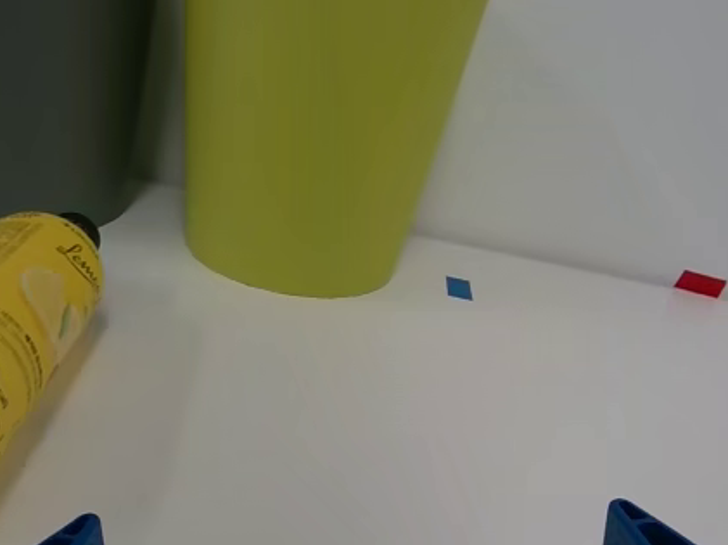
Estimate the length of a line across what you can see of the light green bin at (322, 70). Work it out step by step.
Actual span ≈ 16.5 cm
Opposite edges: (185, 58), (443, 124)
Apparent span = sqrt((443 - 185)^2 + (124 - 58)^2) = 266 px
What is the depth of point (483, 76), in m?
0.546
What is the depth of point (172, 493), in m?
0.267
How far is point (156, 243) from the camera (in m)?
0.479
